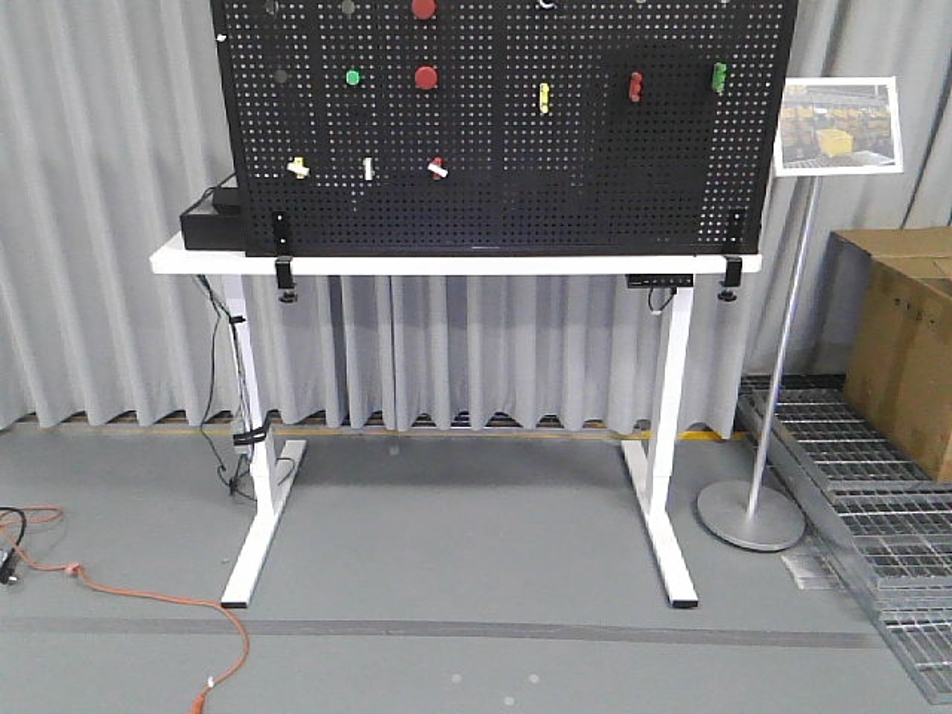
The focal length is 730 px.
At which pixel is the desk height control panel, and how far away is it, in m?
(646, 278), 1.398 m
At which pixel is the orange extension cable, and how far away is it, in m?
(76, 568), 1.873 m
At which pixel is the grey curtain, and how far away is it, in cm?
(109, 107), 205.3 cm
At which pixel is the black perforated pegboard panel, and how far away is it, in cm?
(383, 128), 132.0 cm
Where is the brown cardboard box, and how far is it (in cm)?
(884, 311), 194.6 cm
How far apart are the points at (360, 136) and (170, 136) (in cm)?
104.6
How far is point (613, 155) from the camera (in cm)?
133.6
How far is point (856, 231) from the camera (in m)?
2.250
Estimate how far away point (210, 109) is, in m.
2.037
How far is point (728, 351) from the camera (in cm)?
224.8
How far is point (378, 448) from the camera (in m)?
2.350
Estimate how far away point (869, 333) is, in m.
2.036
